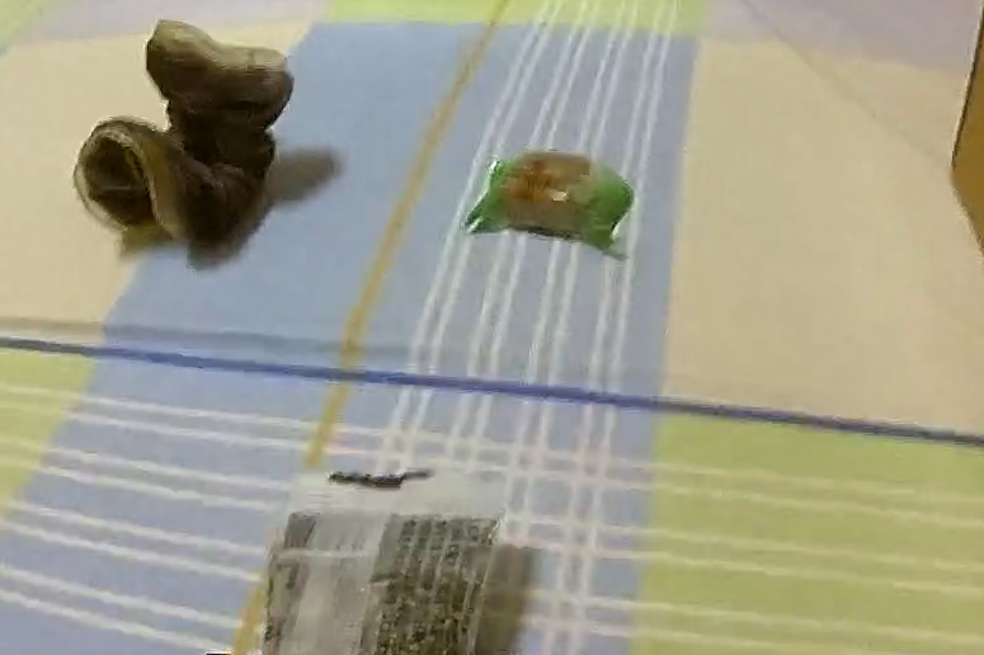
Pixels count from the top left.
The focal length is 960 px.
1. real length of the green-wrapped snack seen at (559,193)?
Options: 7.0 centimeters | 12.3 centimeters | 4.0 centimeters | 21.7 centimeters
4.0 centimeters
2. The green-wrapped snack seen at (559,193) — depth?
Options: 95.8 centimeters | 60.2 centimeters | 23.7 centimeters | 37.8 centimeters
23.7 centimeters
